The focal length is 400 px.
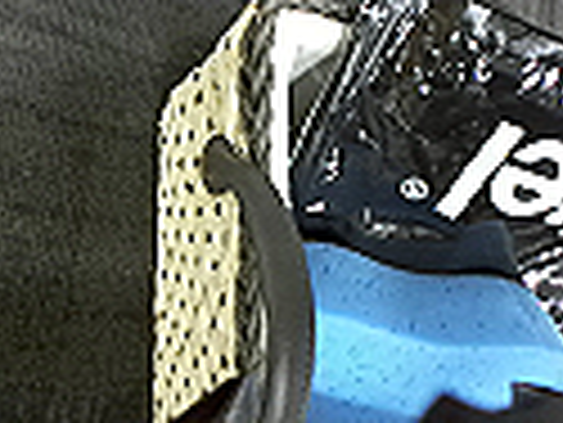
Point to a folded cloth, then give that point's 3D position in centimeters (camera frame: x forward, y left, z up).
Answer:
(416, 339), at (22.6, -7.8, -7.4)

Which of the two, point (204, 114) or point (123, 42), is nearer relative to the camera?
point (204, 114)

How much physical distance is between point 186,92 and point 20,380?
21.7 centimetres

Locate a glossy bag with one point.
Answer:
(475, 168)

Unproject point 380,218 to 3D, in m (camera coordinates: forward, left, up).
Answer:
(0.252, -0.063, -0.004)

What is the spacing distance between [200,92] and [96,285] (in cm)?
16.2

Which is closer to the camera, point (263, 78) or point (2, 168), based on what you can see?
point (263, 78)

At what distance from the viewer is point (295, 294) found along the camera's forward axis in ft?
0.384

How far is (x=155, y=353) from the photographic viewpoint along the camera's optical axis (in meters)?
0.304

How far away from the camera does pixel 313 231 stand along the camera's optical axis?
26.9 centimetres

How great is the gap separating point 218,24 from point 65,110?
0.142 m

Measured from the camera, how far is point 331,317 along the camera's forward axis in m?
0.218

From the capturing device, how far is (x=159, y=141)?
31.8 centimetres

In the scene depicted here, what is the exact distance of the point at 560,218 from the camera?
0.239 m

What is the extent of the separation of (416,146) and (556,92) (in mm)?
70

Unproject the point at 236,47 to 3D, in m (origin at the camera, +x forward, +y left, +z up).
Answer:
(0.178, 0.019, 0.071)

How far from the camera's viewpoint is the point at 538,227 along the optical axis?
24.5 centimetres

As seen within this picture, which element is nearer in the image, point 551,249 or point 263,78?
point 263,78

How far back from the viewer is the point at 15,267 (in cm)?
27.3

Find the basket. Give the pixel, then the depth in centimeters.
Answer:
(195, 258), 23.7 centimeters
